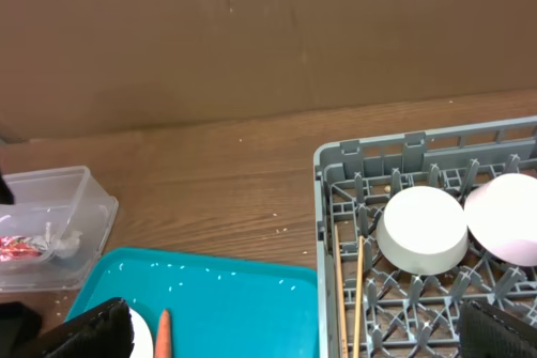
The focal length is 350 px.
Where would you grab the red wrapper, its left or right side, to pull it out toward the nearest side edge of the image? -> left
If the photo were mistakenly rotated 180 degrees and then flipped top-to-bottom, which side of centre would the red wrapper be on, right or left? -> right
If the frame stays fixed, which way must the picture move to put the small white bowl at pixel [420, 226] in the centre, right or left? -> left
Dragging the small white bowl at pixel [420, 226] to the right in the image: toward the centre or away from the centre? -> away from the centre
